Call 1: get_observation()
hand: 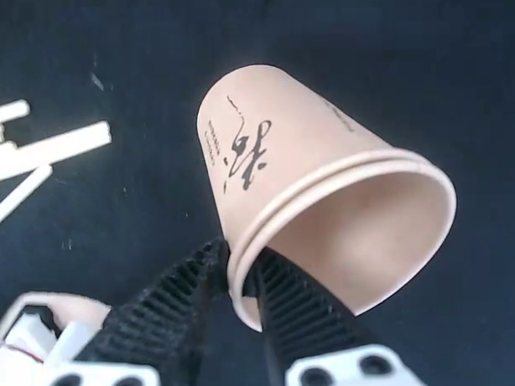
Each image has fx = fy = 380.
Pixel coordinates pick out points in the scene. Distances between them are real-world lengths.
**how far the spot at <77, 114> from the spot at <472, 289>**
271 millimetres

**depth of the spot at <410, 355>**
284 millimetres

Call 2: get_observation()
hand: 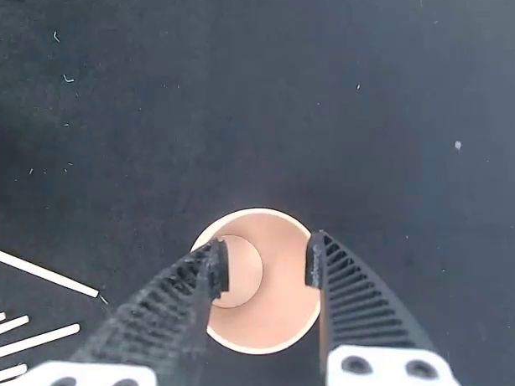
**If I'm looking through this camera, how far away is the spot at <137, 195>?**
286 millimetres

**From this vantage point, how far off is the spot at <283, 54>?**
333 millimetres

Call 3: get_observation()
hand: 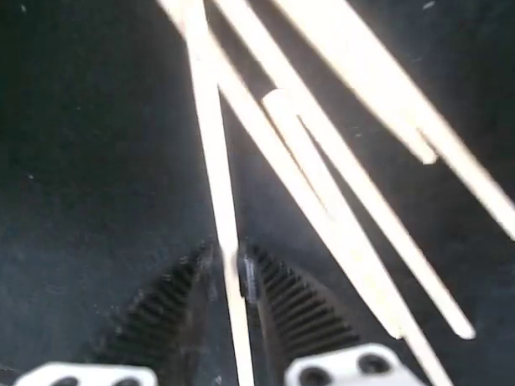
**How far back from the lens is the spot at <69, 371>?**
74 millimetres

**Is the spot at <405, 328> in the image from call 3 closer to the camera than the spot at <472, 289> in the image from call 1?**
Yes

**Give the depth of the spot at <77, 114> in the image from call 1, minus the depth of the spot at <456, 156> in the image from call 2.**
-171 millimetres

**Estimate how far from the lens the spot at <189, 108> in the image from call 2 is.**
304 millimetres

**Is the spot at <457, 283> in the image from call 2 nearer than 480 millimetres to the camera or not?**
Yes

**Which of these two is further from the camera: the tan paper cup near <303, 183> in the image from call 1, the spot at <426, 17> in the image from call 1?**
The spot at <426, 17> in the image from call 1

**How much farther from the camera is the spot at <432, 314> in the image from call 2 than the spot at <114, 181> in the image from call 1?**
127 millimetres

